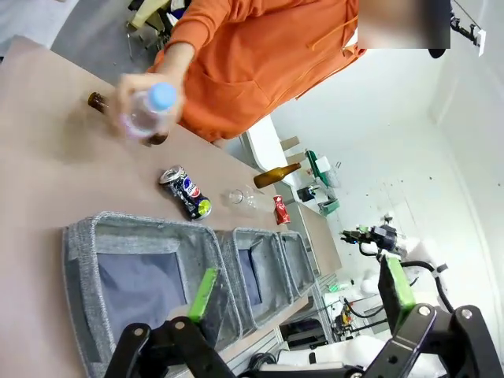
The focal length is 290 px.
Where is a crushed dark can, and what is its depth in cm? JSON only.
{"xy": [176, 181], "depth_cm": 57.4}
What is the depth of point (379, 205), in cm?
372.5
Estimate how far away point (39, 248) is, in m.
0.287
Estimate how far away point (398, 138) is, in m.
3.785
